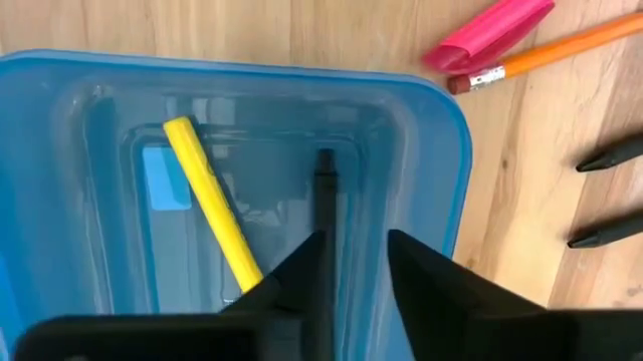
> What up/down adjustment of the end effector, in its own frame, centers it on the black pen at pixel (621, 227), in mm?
down: 25 mm
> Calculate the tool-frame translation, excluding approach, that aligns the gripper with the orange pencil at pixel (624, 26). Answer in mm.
right: 116 mm; up: 71 mm
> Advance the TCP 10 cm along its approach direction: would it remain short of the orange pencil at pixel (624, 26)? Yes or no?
no
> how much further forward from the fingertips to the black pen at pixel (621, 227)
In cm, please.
5.8 cm
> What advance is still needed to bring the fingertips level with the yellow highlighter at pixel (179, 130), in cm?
1.7 cm
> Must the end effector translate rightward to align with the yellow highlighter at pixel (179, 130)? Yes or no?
no
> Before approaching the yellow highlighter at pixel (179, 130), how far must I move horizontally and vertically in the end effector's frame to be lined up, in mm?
left: 61 mm; up: 34 mm
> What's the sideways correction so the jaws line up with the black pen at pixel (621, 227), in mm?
right: 148 mm
